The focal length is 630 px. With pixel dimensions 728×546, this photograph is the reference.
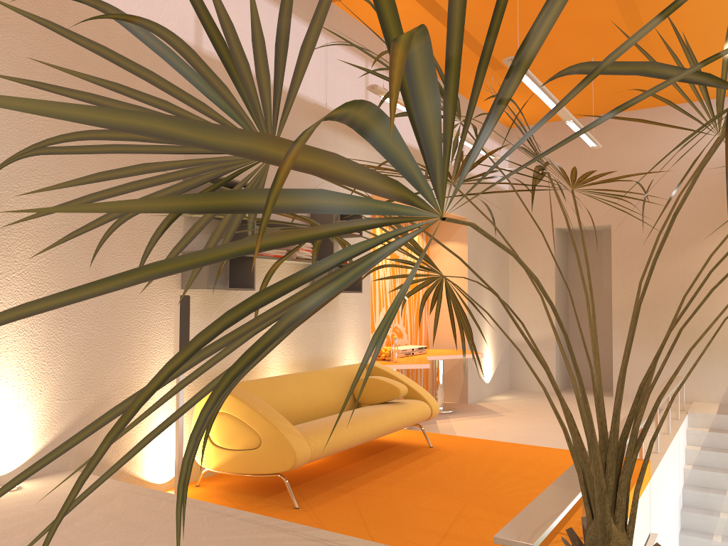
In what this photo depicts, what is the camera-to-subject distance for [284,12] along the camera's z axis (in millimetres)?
1314

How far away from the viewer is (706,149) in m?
8.93

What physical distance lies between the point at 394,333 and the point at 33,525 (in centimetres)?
582

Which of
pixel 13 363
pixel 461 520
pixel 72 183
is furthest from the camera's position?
pixel 461 520

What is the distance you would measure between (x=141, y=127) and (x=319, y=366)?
5522mm

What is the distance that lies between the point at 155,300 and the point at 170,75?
1.56 m

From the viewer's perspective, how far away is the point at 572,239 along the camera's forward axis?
2145mm

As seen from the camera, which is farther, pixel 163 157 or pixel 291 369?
pixel 291 369

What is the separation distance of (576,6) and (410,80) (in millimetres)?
6453

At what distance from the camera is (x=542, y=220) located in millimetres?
10099

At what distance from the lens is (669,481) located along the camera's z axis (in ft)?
20.4

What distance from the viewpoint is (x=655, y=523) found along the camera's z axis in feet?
17.5

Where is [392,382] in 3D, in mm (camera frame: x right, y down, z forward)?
(238, 925, 5341)

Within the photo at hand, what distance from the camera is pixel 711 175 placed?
8878 mm

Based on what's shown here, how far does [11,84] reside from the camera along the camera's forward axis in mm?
3409

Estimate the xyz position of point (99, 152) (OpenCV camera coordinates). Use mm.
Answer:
(-608, -277, 1452)

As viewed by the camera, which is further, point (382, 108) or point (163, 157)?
point (382, 108)

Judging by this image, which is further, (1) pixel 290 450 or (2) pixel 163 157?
(2) pixel 163 157

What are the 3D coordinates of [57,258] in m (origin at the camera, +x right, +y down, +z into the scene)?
(-1.76, -0.08, 3.61)

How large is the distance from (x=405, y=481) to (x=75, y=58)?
3.49 meters

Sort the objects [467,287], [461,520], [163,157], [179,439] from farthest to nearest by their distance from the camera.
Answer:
[467,287] → [163,157] → [179,439] → [461,520]

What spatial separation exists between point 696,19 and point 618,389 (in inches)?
240

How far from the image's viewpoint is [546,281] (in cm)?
1003
